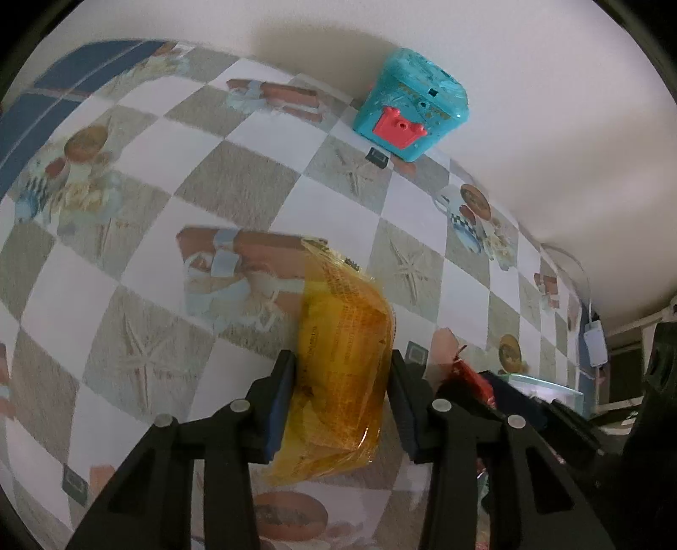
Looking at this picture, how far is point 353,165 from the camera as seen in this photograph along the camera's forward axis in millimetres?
195

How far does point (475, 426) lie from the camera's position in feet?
0.22

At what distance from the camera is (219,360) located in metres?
0.12

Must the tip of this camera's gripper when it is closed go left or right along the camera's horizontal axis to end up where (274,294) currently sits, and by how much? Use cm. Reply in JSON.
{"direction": "left", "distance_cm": 3.4}

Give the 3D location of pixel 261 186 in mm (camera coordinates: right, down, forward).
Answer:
(-50, -68, 155)

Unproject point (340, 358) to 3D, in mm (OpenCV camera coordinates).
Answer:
(1, 28, 103)

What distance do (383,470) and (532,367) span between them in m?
0.23

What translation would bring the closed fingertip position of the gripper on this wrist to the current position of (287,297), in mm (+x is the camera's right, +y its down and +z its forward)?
(-27, -31, 13)

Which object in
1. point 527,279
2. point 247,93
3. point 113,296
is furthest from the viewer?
point 527,279

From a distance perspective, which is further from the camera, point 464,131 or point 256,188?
point 464,131

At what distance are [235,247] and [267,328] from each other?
5.0 centimetres

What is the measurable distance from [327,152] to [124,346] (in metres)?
0.20

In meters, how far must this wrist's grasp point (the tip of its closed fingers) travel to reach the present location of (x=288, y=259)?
0.06

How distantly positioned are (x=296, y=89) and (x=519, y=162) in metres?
0.27

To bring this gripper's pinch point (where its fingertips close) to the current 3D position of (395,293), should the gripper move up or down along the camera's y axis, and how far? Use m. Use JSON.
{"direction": "up", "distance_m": 0.033}

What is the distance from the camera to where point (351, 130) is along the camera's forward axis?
0.21 meters

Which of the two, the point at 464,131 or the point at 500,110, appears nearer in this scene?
the point at 500,110

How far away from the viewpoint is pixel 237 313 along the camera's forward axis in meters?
0.13

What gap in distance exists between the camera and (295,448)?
3.81 inches

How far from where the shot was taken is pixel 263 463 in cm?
6.5

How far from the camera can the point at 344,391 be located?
100mm

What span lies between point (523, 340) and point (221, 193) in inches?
12.52

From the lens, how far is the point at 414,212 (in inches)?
8.14

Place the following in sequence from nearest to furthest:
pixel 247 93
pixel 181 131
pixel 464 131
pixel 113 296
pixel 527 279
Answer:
pixel 113 296
pixel 181 131
pixel 247 93
pixel 464 131
pixel 527 279

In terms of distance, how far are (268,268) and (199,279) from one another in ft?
0.13

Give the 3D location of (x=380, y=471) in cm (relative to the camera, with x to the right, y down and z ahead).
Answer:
(2.7, 11.4, 13.5)
